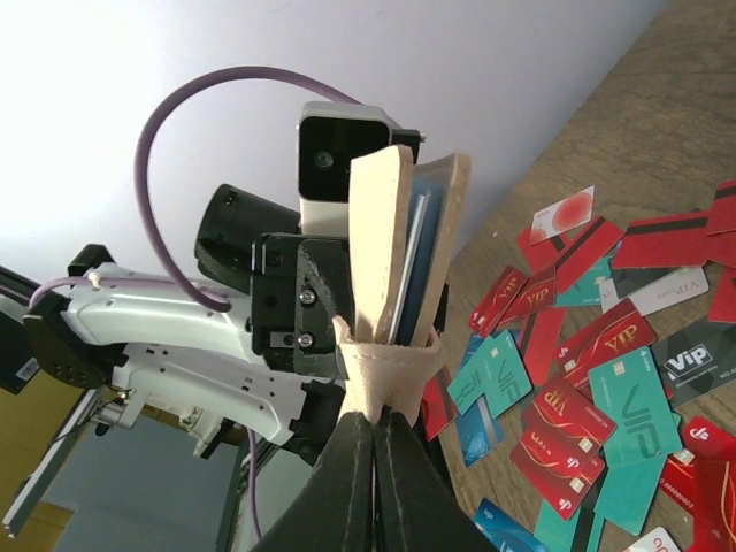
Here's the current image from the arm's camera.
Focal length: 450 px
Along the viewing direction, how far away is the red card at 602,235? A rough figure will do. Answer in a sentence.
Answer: From where the picture was taken, the red card at 602,235 is about 46 cm away.
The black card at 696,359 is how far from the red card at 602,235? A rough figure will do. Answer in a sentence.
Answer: The real-world distance between the red card at 602,235 and the black card at 696,359 is approximately 18 cm.
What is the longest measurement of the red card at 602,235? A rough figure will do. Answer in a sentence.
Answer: Physically, the red card at 602,235 is about 8 cm in length.
